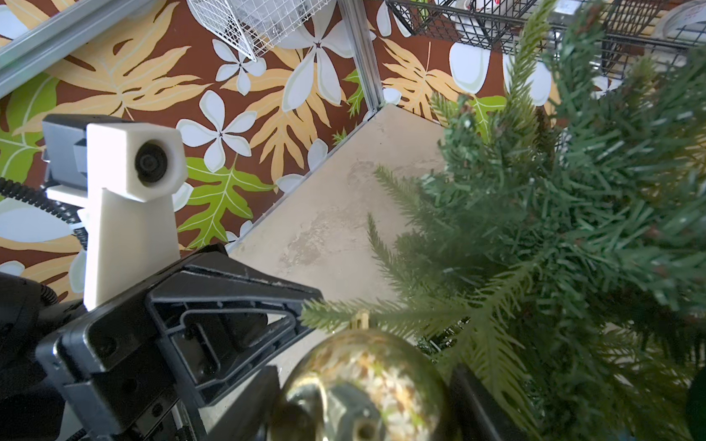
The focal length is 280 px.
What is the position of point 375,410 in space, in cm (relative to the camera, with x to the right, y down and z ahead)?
(0.5, 4.2, 6.6)

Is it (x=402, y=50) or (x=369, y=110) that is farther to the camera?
(x=369, y=110)

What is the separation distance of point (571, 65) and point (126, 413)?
0.739 ft

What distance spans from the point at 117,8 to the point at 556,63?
50.7cm

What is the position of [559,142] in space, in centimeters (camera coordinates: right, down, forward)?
(9.1, -3.2, 12.1)

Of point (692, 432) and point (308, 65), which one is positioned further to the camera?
point (308, 65)

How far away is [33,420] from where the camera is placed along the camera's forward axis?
176mm

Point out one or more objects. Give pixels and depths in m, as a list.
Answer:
- tree (593, 233): 0.118 m
- gold ball (365, 397): 0.067 m

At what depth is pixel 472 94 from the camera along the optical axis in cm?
54.3

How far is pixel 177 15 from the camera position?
0.441 meters

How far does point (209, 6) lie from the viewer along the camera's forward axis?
1.271 ft

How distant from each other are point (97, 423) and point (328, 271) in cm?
42.4

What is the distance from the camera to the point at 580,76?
10.6 cm

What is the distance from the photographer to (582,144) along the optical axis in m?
0.112

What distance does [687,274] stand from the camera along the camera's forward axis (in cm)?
8.7

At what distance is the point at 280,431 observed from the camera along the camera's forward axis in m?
0.070

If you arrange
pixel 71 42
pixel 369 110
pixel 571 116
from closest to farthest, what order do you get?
pixel 571 116 < pixel 71 42 < pixel 369 110

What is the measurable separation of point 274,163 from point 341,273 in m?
0.311
